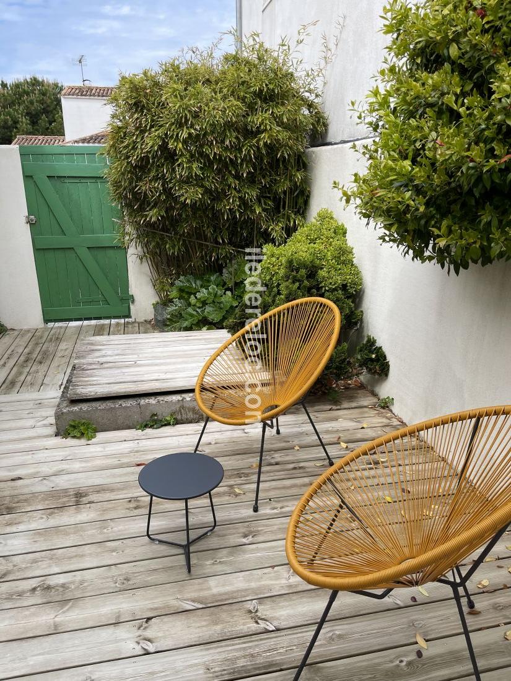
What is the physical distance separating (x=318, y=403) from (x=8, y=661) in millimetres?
2292

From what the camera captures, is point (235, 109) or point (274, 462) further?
point (235, 109)

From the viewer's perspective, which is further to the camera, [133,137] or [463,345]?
[133,137]

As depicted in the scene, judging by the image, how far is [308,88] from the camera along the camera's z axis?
14.7 ft

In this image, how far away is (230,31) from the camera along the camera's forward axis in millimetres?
4441

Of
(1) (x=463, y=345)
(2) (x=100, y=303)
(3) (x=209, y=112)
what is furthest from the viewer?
(2) (x=100, y=303)

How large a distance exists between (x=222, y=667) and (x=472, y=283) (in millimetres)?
1959

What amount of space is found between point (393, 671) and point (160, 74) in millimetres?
4515

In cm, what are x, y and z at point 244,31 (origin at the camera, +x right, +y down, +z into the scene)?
(-17, -483, 771)

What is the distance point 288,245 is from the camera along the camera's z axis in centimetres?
378

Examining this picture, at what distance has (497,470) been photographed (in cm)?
154

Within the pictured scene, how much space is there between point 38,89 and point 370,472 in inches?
1162

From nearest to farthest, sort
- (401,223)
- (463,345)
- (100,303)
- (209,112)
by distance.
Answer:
(401,223), (463,345), (209,112), (100,303)

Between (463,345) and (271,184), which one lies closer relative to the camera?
(463,345)

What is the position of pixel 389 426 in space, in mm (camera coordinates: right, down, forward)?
(847, 541, 3107)

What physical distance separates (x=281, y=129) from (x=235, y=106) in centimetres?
42

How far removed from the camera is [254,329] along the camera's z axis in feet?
9.13

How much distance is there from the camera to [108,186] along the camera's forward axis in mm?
4930

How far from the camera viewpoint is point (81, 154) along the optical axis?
17.0 ft

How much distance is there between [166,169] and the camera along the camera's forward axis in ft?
14.1

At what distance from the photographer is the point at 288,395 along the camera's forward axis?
2.59 meters

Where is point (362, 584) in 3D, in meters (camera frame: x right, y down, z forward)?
(0.26, 0.60, 1.21)

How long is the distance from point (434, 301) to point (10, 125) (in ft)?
87.2
